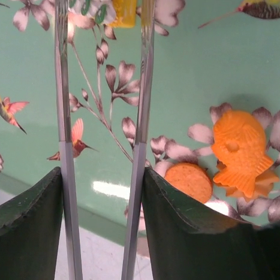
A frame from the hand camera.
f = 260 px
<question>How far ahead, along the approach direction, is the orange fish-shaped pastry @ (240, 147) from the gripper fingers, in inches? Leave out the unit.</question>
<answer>1.2</answer>
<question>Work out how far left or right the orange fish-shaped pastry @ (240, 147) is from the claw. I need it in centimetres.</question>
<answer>right 9.7</answer>
